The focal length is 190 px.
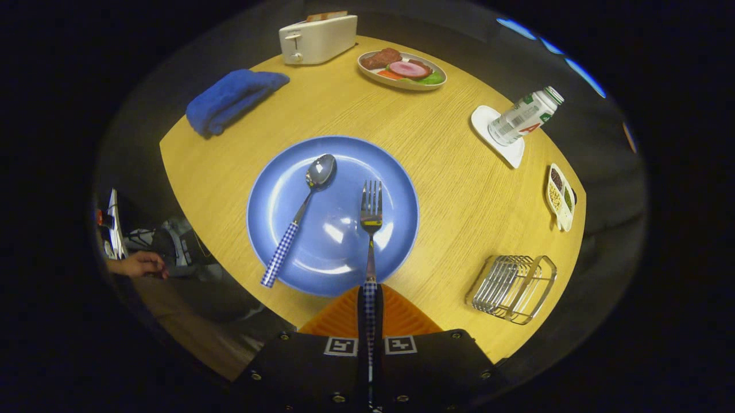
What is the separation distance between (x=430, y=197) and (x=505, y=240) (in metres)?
0.162

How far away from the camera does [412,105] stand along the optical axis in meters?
0.283

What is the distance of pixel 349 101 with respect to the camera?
0.271m

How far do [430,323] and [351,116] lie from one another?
31.4 cm

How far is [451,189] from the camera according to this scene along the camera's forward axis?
10.08 inches

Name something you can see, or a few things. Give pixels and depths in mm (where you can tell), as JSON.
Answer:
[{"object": "fork", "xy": [371, 212], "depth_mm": 199}, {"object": "spoon", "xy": [307, 201], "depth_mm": 215}, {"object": "small divided dish", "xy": [561, 197]}, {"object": "bottle", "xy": [523, 116]}, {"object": "white toaster", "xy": [317, 39]}, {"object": "blue plate", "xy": [396, 189], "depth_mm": 230}]

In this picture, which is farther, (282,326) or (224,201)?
(282,326)

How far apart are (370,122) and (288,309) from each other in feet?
1.077

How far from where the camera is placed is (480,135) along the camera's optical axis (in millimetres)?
284

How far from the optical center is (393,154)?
0.834 feet

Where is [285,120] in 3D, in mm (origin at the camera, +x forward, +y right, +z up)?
(250, -143, 176)

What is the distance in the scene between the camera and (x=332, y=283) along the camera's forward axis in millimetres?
192

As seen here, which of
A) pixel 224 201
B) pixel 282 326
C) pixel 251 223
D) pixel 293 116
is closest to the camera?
pixel 251 223

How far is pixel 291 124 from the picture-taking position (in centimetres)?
24.9

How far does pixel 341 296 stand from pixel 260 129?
306 millimetres

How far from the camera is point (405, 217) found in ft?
0.725

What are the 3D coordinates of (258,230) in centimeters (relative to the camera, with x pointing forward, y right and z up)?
(19.3, -13.5, -2.2)

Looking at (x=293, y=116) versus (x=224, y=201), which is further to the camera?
(x=293, y=116)
